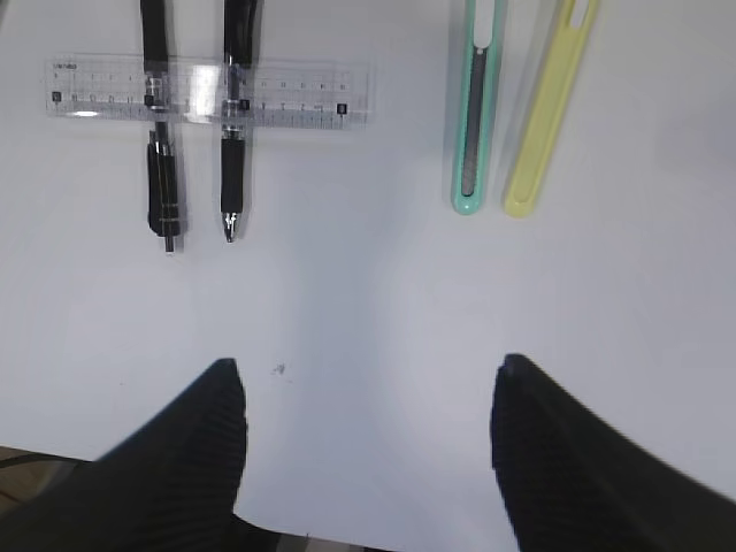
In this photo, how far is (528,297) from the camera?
29.8 centimetres

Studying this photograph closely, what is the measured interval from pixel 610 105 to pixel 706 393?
0.516 feet

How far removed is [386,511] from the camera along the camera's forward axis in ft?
1.06

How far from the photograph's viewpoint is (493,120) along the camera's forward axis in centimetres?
28.6

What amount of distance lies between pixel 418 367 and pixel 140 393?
6.35 inches

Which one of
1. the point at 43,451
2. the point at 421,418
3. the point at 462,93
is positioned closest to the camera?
the point at 462,93

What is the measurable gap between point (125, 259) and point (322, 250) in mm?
112

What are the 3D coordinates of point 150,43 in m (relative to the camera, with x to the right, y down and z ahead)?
(-0.112, -0.108, 0.290)

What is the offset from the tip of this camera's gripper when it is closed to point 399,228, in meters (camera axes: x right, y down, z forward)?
(0.017, -0.040, 0.179)

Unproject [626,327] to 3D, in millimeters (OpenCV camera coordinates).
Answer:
(133, 38, 295)

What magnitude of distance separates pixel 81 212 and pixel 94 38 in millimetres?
93

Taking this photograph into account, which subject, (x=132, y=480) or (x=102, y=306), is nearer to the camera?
(x=132, y=480)

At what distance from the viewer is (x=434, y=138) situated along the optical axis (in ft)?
0.96

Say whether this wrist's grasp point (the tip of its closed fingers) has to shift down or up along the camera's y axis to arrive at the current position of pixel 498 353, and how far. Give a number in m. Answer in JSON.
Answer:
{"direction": "down", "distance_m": 0.028}

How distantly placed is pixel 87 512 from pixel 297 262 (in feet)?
0.80

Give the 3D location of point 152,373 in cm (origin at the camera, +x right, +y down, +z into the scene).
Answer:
(-12.5, 6.8, 32.6)

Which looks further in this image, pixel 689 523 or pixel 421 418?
pixel 421 418

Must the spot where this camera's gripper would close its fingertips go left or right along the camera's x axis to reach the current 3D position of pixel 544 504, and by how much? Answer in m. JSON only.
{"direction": "right", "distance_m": 0.029}

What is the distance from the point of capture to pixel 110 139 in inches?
12.13

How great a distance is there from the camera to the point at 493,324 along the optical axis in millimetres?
302

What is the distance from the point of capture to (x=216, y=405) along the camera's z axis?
0.321 feet

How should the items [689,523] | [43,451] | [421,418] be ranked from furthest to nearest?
[43,451]
[421,418]
[689,523]

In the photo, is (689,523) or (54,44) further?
(54,44)

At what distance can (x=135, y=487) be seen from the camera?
73mm

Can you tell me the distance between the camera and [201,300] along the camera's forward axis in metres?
0.32

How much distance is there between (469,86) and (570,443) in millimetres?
226

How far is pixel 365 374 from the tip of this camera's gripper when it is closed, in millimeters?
197
